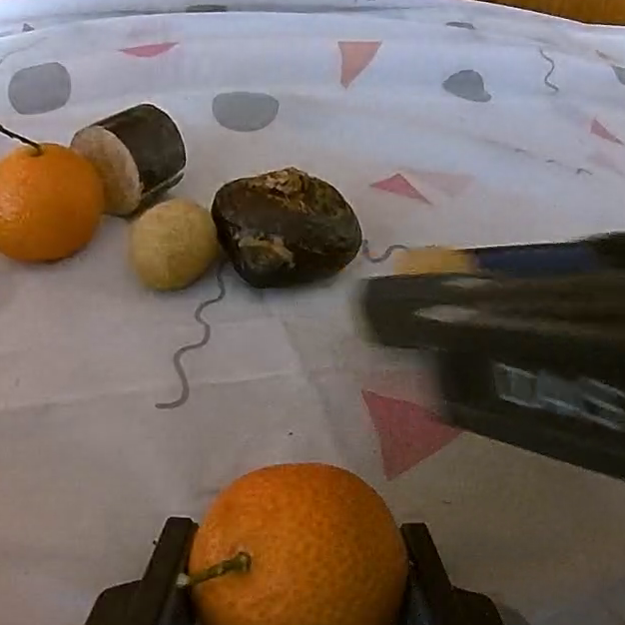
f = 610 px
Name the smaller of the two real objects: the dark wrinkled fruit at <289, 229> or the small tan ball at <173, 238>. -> the small tan ball
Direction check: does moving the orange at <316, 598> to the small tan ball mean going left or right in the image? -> left
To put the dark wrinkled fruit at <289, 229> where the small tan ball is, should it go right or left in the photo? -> left
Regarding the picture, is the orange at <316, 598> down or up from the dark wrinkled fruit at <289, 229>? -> down
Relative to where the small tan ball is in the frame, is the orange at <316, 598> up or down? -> down
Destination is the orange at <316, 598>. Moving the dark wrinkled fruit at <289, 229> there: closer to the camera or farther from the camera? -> closer
